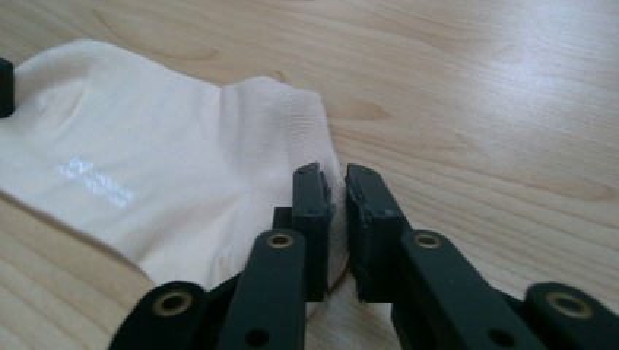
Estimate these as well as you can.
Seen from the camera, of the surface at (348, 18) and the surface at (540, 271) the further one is the surface at (348, 18).
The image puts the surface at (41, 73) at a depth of 14.7 cm.
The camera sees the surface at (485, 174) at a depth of 11.6 cm.
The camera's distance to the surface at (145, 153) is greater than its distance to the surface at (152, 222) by 2.0 cm.
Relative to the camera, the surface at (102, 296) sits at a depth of 10.5 cm.
